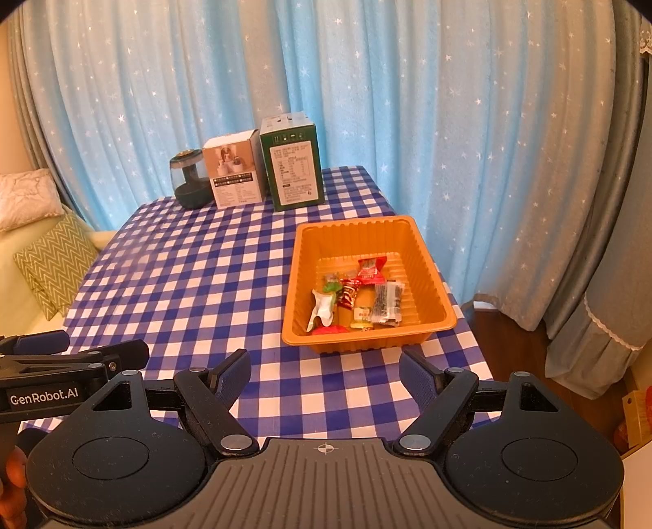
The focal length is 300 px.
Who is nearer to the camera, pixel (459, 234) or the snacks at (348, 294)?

The snacks at (348, 294)

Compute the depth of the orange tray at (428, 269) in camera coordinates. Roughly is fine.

43 centimetres

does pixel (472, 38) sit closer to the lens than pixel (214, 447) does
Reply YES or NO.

NO

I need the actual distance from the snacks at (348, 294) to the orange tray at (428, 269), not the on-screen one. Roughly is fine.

13 centimetres

